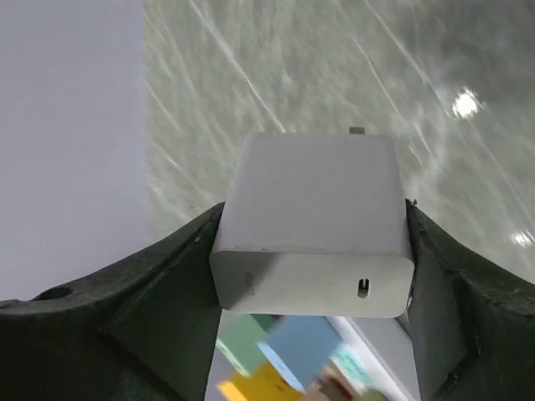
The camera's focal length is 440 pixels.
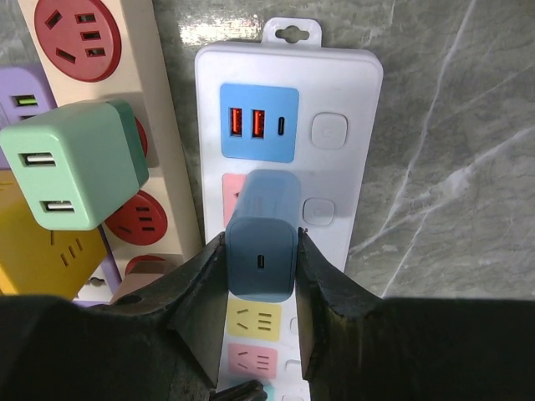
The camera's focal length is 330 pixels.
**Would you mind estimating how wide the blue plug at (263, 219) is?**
0.027 m

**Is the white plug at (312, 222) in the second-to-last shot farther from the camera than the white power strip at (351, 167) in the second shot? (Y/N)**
N

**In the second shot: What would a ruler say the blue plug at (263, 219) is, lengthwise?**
0.056 m

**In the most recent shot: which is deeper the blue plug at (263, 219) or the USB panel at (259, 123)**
the USB panel

